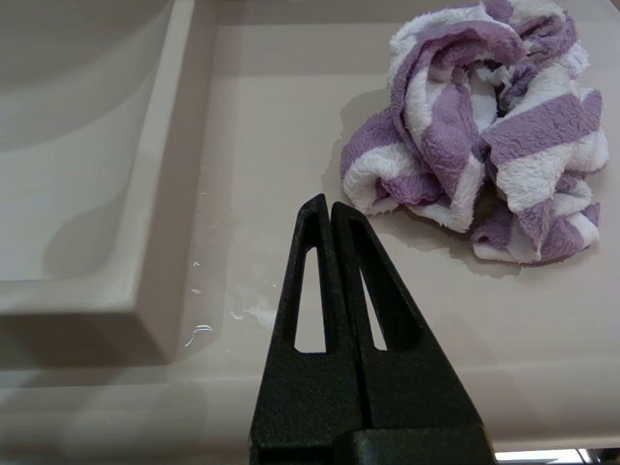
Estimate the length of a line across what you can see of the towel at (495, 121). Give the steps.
Actual size ≈ 13.5 cm
Edge pixels: (387, 80), (606, 163)
Size in the image = √((606 - 387)² + (163 - 80)²) = 234 px
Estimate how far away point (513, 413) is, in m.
0.199
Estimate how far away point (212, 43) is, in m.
0.354
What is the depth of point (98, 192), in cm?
31.7
